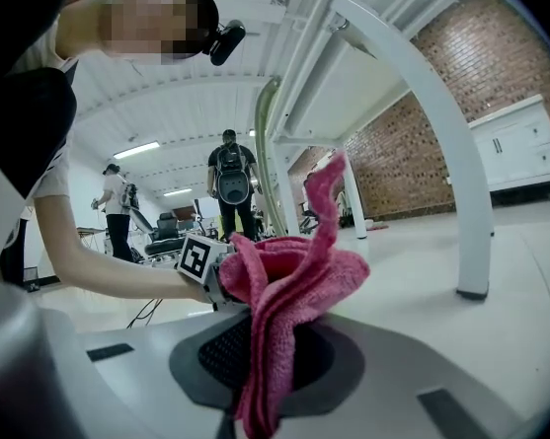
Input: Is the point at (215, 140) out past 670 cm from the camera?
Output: Nope.
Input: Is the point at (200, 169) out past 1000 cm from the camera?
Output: Nope.
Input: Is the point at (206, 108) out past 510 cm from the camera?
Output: Nope.
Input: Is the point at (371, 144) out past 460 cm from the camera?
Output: Nope.
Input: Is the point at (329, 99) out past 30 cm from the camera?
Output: Yep.
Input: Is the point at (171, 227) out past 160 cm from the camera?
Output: Yep.
